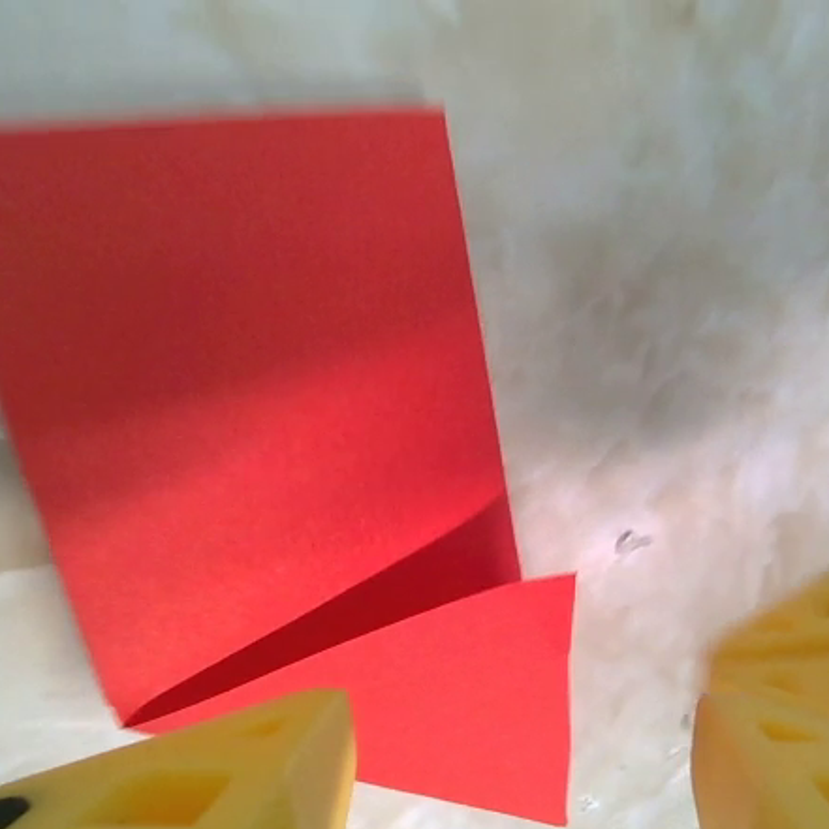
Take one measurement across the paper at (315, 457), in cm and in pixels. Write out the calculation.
Physical size: about 9.6 cm
Edge pixels: (48, 533), (493, 408)
Size in pixels = sqrt((493 - 48)^2 + (533 - 408)^2) = 462 px
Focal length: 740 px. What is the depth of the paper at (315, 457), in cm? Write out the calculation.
Distance from the camera = focal length * physical size / size in pixels = 740 * 9.6 / 462 = 15.4 cm
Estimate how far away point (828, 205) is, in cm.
26.3
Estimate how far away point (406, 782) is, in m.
0.180
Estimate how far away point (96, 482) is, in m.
0.132
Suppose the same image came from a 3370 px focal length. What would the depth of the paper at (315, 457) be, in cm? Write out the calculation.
Distance from the camera = focal length * physical size / size in pixels = 3370 * 9.6 / 462 = 70.0 cm
